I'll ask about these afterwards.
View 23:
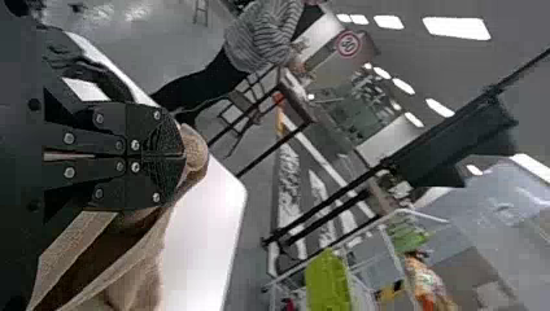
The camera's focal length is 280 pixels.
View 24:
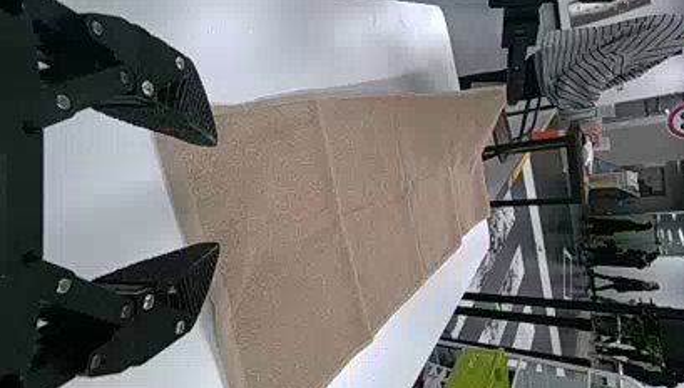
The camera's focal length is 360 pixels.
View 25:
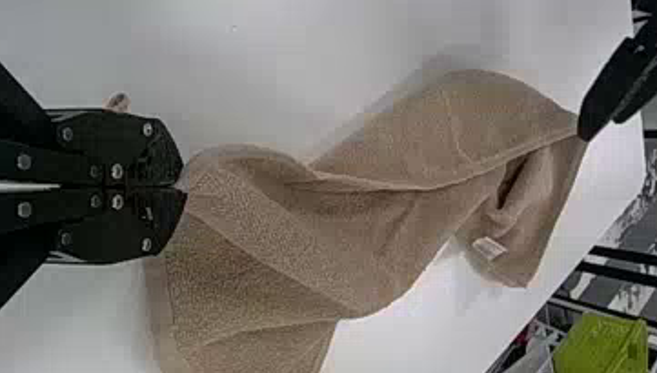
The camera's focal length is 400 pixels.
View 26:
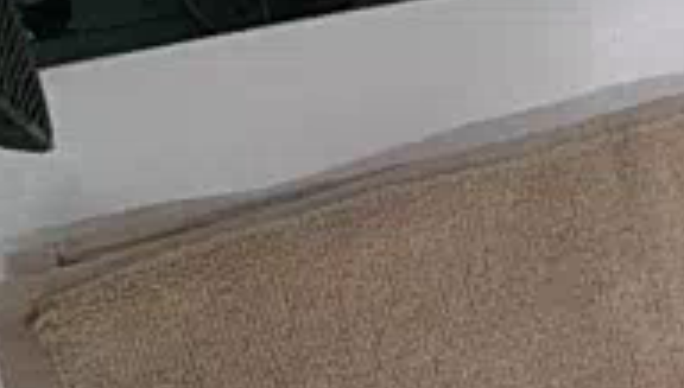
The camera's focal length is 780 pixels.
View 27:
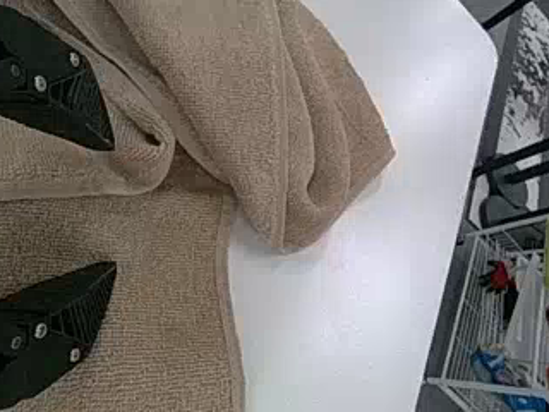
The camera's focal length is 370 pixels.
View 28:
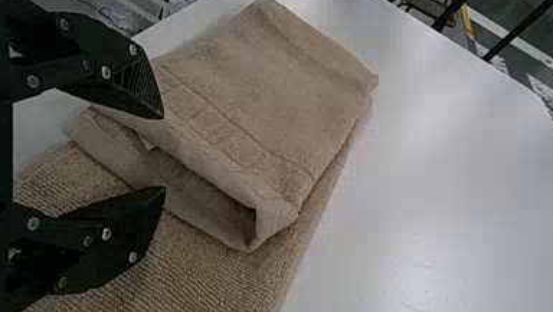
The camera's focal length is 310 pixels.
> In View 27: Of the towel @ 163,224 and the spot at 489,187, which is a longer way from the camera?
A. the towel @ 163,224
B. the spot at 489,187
B. the spot at 489,187
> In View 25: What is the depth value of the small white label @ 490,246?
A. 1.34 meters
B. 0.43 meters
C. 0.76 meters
B. 0.43 meters
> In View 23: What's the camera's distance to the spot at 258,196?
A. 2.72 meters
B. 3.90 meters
A. 2.72 meters
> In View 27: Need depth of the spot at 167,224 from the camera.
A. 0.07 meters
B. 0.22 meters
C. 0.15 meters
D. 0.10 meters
B. 0.22 meters
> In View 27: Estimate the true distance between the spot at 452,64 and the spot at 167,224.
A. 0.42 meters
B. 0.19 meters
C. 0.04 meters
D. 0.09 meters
A. 0.42 meters
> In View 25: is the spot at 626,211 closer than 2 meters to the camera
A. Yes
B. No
B. No
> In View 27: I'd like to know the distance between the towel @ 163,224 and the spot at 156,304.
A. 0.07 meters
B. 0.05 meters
B. 0.05 meters
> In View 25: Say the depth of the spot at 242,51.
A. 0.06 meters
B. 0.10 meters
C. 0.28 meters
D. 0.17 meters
C. 0.28 meters
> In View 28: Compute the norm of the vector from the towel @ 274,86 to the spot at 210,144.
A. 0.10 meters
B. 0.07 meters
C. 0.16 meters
A. 0.10 meters
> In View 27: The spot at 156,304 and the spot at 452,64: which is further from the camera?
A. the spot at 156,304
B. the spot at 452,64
B. the spot at 452,64
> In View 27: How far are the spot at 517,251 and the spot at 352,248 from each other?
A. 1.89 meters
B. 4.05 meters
A. 1.89 meters
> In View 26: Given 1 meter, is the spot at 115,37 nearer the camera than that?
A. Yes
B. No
A. Yes
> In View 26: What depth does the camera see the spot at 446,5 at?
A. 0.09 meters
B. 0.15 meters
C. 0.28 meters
C. 0.28 meters
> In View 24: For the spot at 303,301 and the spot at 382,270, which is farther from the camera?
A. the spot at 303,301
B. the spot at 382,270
B. the spot at 382,270
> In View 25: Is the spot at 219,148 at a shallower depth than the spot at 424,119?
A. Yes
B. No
A. Yes
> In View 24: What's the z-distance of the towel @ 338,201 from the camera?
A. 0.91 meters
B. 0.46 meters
B. 0.46 meters
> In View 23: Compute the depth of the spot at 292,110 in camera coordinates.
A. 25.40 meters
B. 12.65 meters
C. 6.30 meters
C. 6.30 meters
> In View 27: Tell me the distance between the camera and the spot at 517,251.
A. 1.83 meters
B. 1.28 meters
A. 1.83 meters
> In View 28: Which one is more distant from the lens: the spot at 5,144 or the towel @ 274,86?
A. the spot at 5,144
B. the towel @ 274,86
B. the towel @ 274,86
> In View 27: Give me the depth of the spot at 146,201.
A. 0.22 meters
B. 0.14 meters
A. 0.22 meters
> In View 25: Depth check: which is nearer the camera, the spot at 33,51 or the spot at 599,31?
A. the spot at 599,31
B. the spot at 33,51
B. the spot at 33,51
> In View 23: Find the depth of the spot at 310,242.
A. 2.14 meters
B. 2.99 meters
B. 2.99 meters
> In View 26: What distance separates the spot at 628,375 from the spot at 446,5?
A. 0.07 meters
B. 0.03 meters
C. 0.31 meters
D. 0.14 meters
D. 0.14 meters
